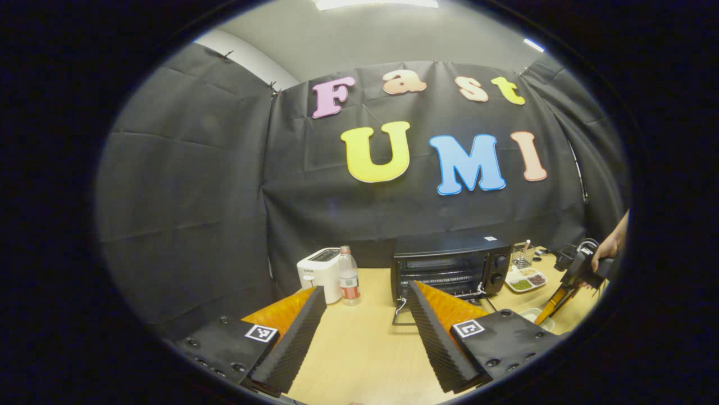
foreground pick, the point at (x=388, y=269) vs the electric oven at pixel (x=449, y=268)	electric oven at pixel (x=449, y=268)
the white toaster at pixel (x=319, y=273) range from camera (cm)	51.0
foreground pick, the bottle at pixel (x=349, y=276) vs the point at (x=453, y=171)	bottle at pixel (x=349, y=276)
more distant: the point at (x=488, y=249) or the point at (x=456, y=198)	point at (x=456, y=198)
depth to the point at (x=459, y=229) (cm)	74.5
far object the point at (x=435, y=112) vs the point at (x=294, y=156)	point at (x=294, y=156)
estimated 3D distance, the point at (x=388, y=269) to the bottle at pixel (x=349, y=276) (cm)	36.7
